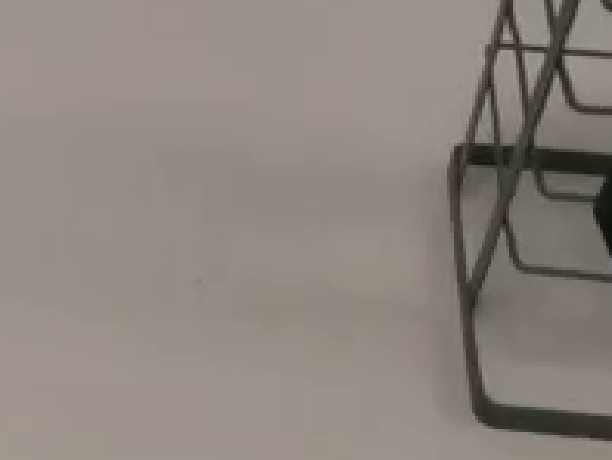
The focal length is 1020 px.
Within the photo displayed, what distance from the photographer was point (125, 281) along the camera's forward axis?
1.296 feet

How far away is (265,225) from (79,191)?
82 mm

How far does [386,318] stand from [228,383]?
0.226 ft

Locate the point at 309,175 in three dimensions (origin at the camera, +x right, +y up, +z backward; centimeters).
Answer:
(0.0, 2.4, -45.4)

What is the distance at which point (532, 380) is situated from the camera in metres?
0.376

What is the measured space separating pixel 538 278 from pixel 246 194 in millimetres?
123

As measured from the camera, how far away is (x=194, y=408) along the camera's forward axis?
353mm

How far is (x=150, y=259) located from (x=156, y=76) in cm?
13.2

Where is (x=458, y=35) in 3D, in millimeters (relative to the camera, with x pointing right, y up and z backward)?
(77, 101, -554)

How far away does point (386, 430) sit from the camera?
0.355m

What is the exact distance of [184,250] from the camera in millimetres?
410

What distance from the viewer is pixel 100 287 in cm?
39.1

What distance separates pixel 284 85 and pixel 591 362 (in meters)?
0.203

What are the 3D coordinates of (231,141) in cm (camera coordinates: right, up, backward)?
(-3.5, 4.0, -46.8)

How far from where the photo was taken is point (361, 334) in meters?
0.387

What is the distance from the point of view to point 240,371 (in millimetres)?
367

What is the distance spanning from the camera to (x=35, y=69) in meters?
0.497
